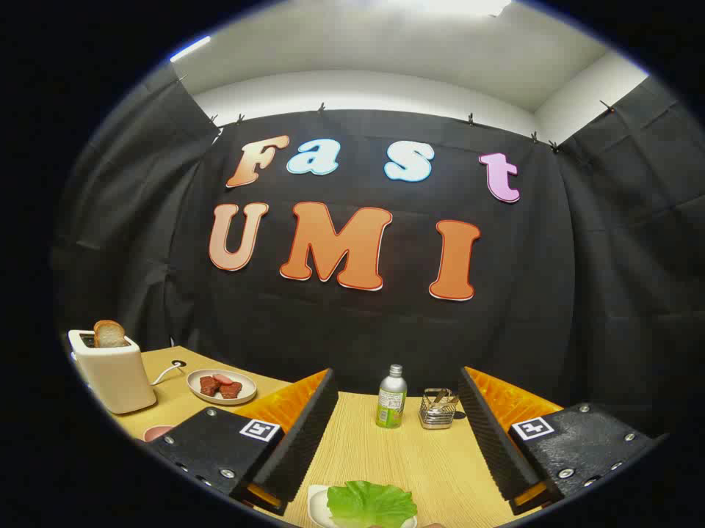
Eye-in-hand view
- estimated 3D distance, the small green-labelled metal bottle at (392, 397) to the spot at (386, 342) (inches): 12.6
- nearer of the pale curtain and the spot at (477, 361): Not in frame
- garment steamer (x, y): Garment steamer not found
